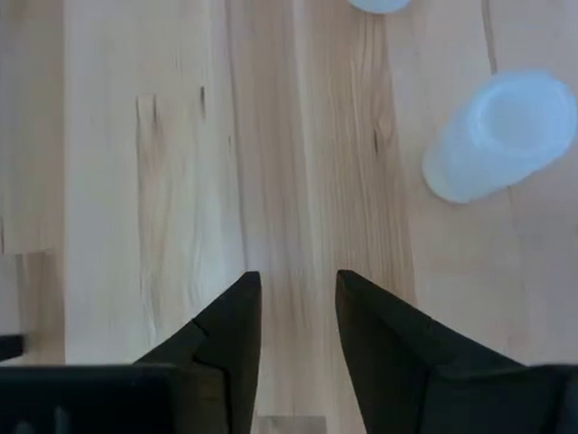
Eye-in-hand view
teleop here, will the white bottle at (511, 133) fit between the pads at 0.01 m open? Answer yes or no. no
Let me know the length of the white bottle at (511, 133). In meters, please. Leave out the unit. 0.062
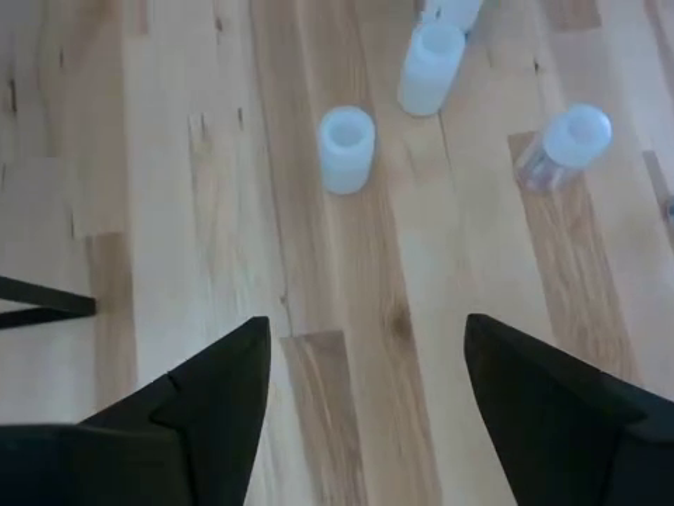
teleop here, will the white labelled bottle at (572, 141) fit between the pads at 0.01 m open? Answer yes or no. no
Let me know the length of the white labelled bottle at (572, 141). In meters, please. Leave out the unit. 0.065
